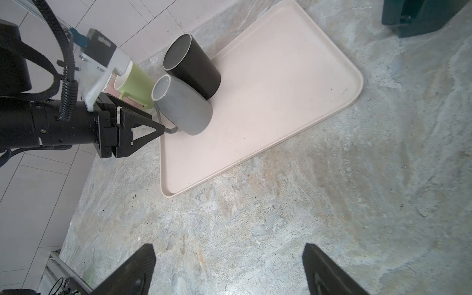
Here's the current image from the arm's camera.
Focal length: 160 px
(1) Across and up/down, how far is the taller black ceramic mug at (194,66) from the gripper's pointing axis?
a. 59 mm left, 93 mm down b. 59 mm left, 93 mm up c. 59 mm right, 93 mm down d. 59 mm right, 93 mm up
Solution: b. 59 mm left, 93 mm up
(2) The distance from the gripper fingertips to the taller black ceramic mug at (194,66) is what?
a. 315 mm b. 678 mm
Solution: a. 315 mm
